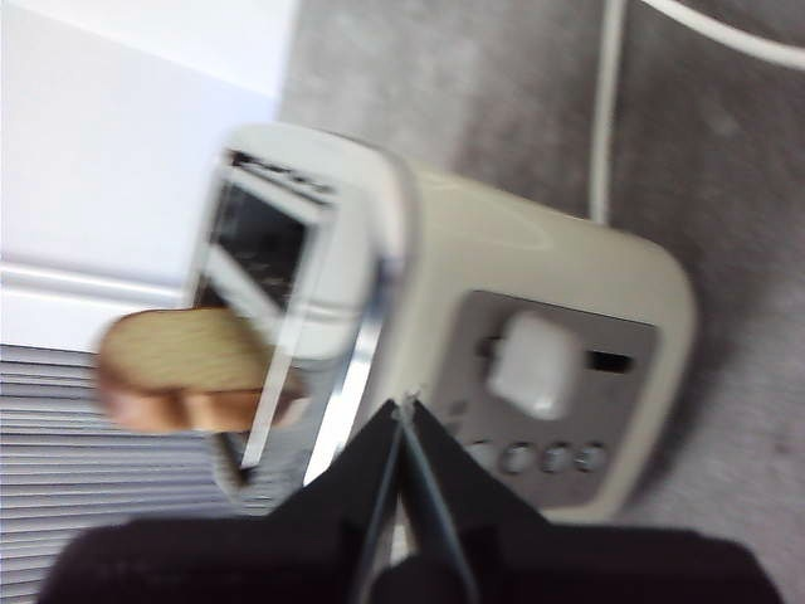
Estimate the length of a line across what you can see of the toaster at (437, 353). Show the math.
Actual span ≈ 26.6 cm
Edge pixels: (188, 287), (666, 415)
Span in pixels = √((666 - 188)² + (415 - 287)²) = 495 px
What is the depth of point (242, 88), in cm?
82.8
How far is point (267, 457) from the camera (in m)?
0.211
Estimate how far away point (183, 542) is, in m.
0.055
